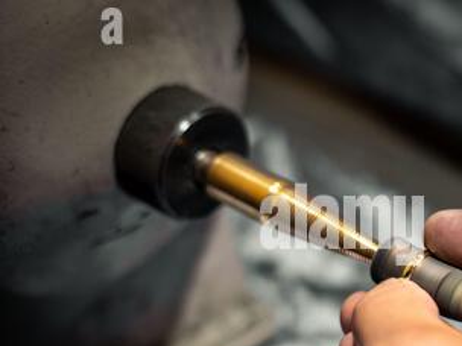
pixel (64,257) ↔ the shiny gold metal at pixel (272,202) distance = 6.3 cm
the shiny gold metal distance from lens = 29.2 cm
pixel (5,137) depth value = 26.5 cm
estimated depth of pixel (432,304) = 25.2 cm
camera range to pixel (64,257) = 29.7 cm
